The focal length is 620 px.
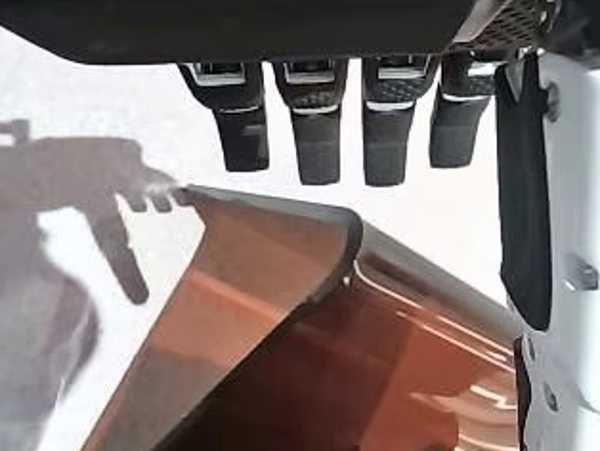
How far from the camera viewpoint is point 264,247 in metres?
0.661

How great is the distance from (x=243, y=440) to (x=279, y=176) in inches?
13.94

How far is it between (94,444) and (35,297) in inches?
5.64

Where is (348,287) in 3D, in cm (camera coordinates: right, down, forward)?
(2.3, 2.9, 28.2)

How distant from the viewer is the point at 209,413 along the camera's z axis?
1.144 feet

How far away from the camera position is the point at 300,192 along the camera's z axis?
0.682 m

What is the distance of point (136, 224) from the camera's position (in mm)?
601

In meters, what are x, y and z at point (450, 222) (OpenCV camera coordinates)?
(0.193, -0.003, 0.777)

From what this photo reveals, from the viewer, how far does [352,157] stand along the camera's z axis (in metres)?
0.712

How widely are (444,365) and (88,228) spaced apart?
35.9cm

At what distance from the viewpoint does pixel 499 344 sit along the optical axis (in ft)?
1.116

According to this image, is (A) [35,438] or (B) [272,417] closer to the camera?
(B) [272,417]

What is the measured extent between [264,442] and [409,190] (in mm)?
435

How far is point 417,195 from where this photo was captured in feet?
2.469

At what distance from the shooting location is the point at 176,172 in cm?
62.3

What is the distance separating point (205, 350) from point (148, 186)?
172mm

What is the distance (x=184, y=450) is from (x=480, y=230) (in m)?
0.544

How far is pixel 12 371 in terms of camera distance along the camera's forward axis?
54.5 centimetres

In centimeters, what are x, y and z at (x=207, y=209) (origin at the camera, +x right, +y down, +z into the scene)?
(-9.3, -1.6, 63.4)

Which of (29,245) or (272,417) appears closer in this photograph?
(272,417)

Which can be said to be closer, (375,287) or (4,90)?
(375,287)
